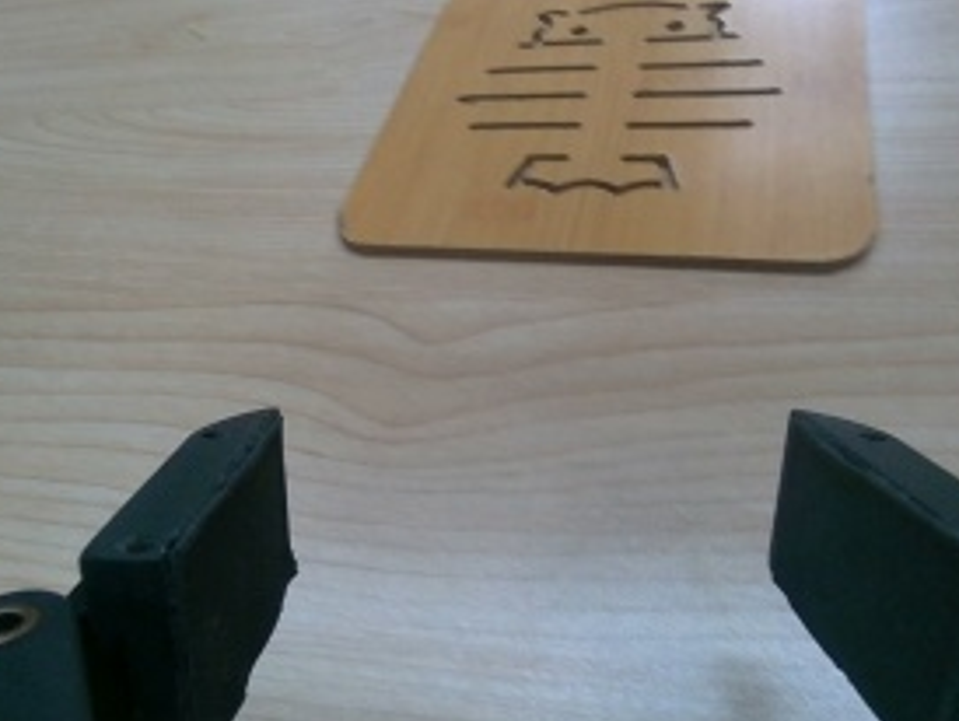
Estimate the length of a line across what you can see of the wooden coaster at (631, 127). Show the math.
Actual span ~ 13.9 cm
Edges: (383, 131), (869, 131)
Span in the image = 869 - 383 = 486 px
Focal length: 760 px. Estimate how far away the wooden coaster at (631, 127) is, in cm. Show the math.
Depth = focal length * actual span / span in the image = 760 * 13.9 / 486 = 21.7 cm
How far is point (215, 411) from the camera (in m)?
0.189
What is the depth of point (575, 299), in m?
0.188
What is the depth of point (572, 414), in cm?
16.8
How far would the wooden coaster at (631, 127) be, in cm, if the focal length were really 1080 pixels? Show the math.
Depth = focal length * actual span / span in the image = 1080 * 13.9 / 486 = 30.9 cm
